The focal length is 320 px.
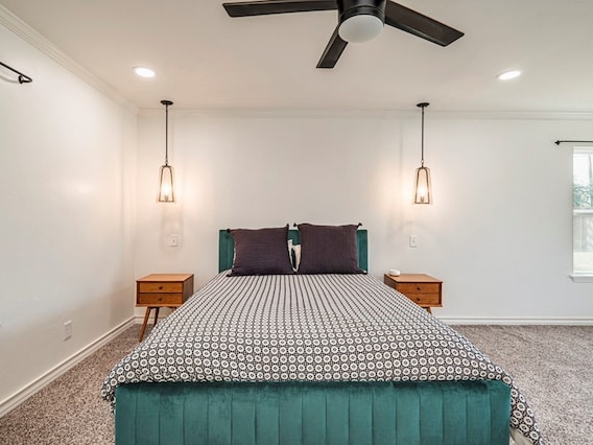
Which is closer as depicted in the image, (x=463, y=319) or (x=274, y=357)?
(x=274, y=357)

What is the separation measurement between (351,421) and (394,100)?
9.29 ft

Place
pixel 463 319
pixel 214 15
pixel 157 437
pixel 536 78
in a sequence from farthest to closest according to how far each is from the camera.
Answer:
pixel 463 319, pixel 536 78, pixel 214 15, pixel 157 437

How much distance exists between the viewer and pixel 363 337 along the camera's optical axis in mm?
1381

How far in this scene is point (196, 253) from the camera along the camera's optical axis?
133 inches

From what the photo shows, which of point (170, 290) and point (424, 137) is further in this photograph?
point (424, 137)

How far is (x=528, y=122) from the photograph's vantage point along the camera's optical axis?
3.52 metres

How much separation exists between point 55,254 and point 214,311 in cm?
145

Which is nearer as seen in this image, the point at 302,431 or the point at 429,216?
the point at 302,431

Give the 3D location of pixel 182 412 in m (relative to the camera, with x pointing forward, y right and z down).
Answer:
(1.26, -0.46, 0.76)

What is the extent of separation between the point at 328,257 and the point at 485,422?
1.74 metres

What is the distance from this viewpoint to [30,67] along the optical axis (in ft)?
6.47

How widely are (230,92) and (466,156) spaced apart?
2.56 meters

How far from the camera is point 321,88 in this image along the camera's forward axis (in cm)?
283

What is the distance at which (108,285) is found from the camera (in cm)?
289

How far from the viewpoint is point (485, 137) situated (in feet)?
11.5

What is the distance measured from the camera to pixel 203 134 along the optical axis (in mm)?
3386

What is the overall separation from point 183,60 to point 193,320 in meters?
1.87

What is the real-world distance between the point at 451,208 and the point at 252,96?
2393 millimetres

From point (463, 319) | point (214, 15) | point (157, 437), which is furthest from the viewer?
point (463, 319)

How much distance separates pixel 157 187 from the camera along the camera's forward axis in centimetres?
338

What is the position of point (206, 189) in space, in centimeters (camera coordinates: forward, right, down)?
(339, -98, -36)

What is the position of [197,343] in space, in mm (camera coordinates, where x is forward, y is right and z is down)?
(1315, -416, 506)
